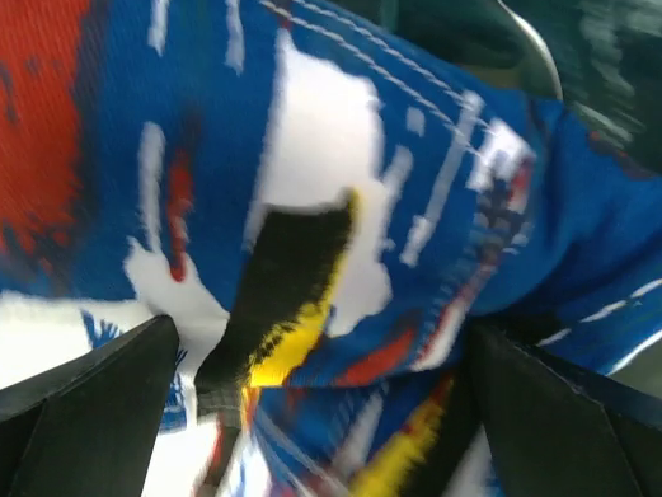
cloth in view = True.
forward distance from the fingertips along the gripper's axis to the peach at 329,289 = No peach in this image.
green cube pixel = Can't see any green cube.
